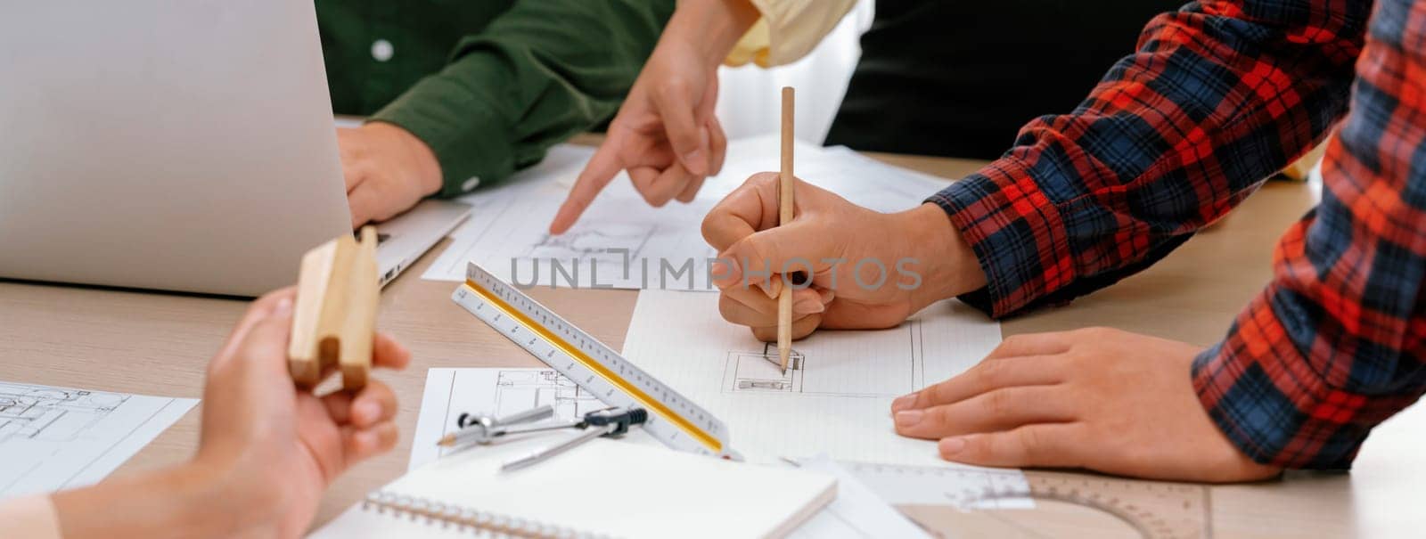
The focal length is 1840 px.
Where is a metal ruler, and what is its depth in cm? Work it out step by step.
Location: (591, 365)
Edges: (465, 282), (736, 456)
Span in the image = sqrt((736 - 465)**2 + (456 - 282)**2) = 322 px
True span ~ 18.0 cm
Depth = focal length * true span / span in the image = 1840 * 18.0 / 322 = 102.9 cm
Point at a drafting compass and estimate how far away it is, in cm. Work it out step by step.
Location: (534, 424)
Edges: (437, 442), (648, 420)
Span in the image = sqrt((648 - 437)**2 + (442 - 420)**2) = 212 px
True span ~ 10.8 cm
Depth = focal length * true span / span in the image = 1840 * 10.8 / 212 = 93.7 cm
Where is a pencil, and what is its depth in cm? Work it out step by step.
Location: (786, 220)
Edges: (783, 371), (786, 85)
Span in the image = sqrt((786 - 783)**2 + (371 - 85)**2) = 286 px
True span ~ 16.3 cm
Depth = focal length * true span / span in the image = 1840 * 16.3 / 286 = 104.9 cm
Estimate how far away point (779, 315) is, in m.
1.058
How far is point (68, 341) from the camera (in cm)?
108.1
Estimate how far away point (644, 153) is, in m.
1.304
